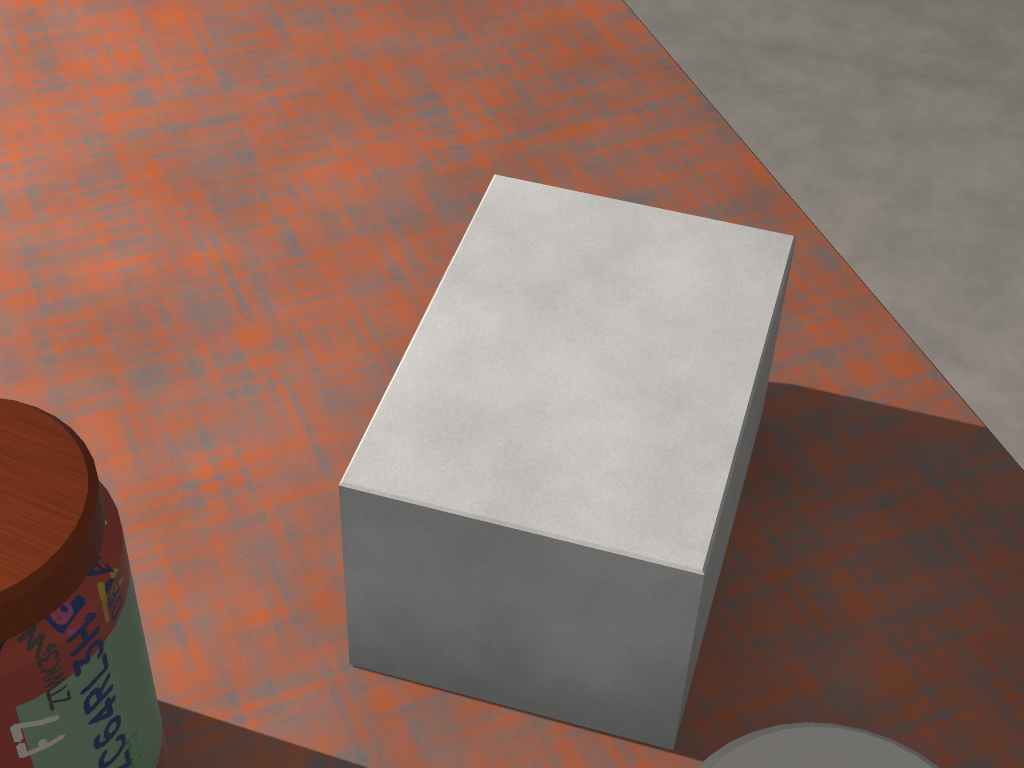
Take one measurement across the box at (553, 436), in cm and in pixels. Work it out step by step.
Physical size ≈ 15.6 cm
Edges: (484, 699), (616, 199)
Size in pixels = √((616 − 484)² + (699 − 199)²) = 517 px
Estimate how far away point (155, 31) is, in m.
0.71
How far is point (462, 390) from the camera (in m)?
0.45
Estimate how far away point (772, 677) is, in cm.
48.0
